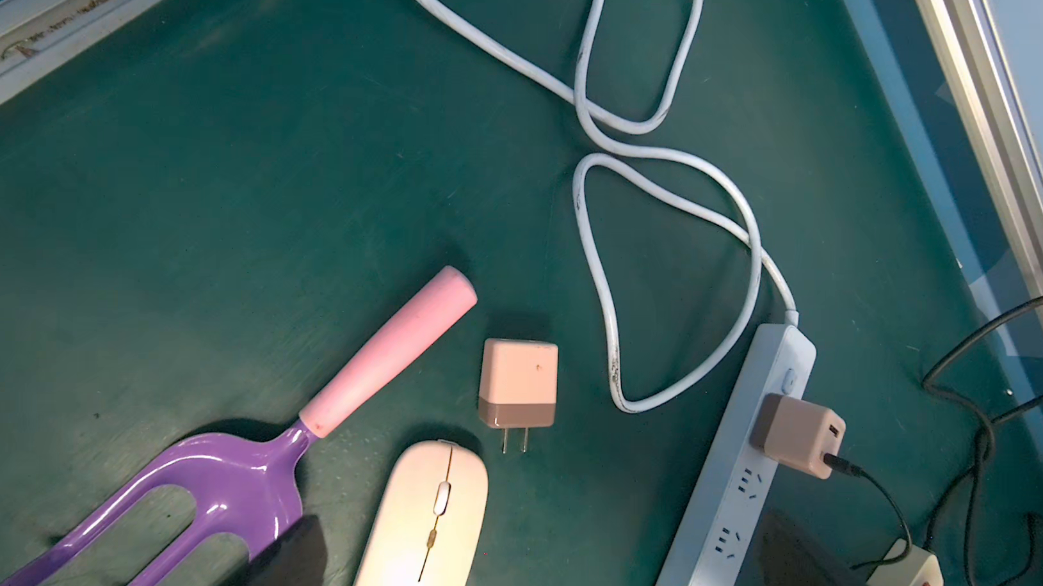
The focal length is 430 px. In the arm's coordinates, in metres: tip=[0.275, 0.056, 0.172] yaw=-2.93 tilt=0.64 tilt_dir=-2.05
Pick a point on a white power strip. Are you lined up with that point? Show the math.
White power strip: at (725, 498)
Going straight down, the gripper lands at: (416, 379)
Error right in the image ≈ 0.201 m
Error up in the image ≈ -0.089 m
Image right, in the arm's axes = (cos(yaw), sin(yaw)) = (cos(-2.93), sin(-2.93)) = (-0.978, -0.210)
Image up, in the arm's axes = (-sin(yaw), cos(yaw)) = (0.210, -0.978)
Move = error right × image right + error up × image up = 0.201 × (-0.978, -0.210) + (-0.089) × (0.210, -0.978) = (-0.215, 0.045) m
Goal = tip + move = (0.275, 0.056) + (-0.215, 0.045) = (0.060, 0.101) m
Distance to move = √((-0.215)² + 0.045²) = 0.220 m
Lined up (within 0.02 m)? 0.220 ≥ 0.02, so no
